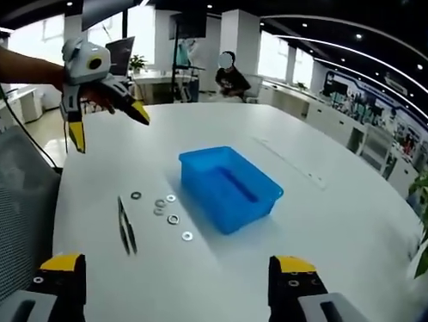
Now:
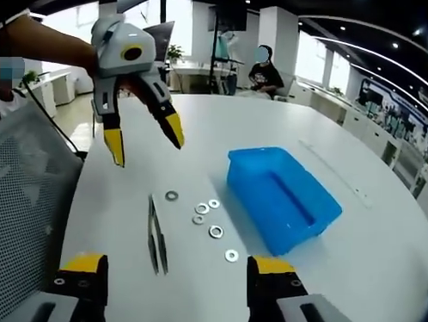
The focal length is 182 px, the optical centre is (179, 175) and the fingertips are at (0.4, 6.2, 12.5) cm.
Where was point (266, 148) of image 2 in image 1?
[215, 148]
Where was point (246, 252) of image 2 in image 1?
[198, 232]
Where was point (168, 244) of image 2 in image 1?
[135, 232]
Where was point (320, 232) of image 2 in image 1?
[267, 212]
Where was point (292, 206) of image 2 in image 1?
[239, 193]
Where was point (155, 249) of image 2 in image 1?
[126, 236]
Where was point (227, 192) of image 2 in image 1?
[181, 188]
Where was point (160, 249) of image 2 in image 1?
[130, 236]
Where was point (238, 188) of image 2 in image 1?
[189, 183]
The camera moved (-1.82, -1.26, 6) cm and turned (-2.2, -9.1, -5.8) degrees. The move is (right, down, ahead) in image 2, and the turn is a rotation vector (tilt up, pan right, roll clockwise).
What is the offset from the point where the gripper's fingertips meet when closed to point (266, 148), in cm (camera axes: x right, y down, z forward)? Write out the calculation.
Same point in image 1: (215, 148)
Lens distortion: too large to triangulate
Depth ≈ 28.8 cm
Right of the camera ≈ 15.1 cm
Down from the camera ≈ -4.7 cm
Offset = (right, down, depth) − fingertips = (15.1, -4.7, 28.8) − (0.4, 6.2, 12.5) = (14.7, -10.9, 16.3) cm
Would closing now pinch that exact spot? no
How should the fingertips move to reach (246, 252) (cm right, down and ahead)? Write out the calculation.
Same point in image 1: (198, 232)
Lens distortion: too large to triangulate
Depth ≈ 19.4 cm
Right of the camera ≈ 8.0 cm
Down from the camera ≈ 9.2 cm
Offset = (right, down, depth) − fingertips = (8.0, 9.2, 19.4) − (0.4, 6.2, 12.5) = (7.6, 3.0, 6.9) cm
Would closing now pinch that exact spot? no
